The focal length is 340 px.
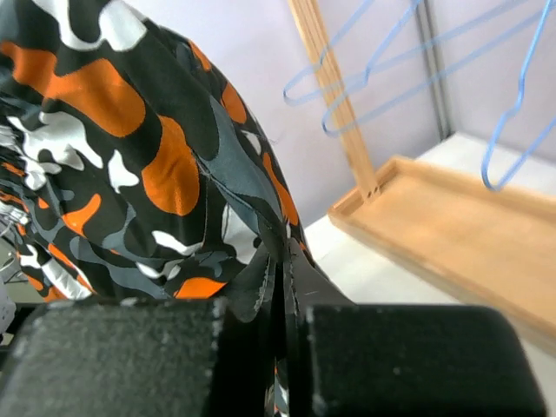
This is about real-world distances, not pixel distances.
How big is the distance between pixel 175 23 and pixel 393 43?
492mm

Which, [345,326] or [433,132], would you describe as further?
[433,132]

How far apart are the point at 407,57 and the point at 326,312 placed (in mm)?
934

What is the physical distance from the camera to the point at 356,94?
2.743 ft

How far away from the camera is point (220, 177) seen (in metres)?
0.131

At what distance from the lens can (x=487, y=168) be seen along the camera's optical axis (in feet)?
2.550

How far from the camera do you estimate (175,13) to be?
0.643 m

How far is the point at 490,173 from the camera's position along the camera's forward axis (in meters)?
0.762

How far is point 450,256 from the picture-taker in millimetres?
626

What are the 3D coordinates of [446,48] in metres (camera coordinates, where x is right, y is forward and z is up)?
(0.382, 0.799, 0.354)

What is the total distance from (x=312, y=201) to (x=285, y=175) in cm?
11.5

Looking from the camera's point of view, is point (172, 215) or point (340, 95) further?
point (340, 95)

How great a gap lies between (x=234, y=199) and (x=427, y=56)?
878mm

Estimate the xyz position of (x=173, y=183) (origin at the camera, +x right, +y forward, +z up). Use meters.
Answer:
(-0.050, 0.161, 0.009)

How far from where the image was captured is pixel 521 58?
637 mm

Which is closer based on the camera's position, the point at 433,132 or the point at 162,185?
the point at 162,185

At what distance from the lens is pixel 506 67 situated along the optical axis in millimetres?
675
